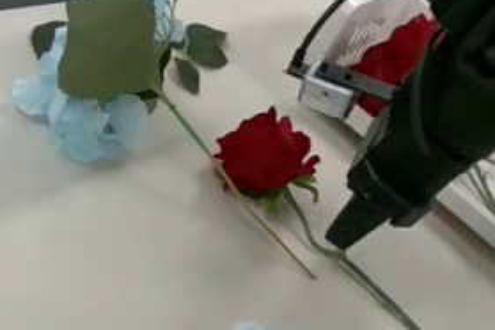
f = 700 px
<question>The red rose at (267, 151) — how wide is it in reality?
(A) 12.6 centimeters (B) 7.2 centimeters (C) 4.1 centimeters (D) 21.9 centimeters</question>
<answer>(B)</answer>
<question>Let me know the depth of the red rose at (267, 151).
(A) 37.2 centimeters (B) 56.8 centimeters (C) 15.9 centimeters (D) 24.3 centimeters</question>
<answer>(B)</answer>
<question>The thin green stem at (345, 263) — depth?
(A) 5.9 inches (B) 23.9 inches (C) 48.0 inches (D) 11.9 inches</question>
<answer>(B)</answer>
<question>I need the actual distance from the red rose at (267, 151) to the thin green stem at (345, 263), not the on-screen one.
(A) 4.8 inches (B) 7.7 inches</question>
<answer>(A)</answer>
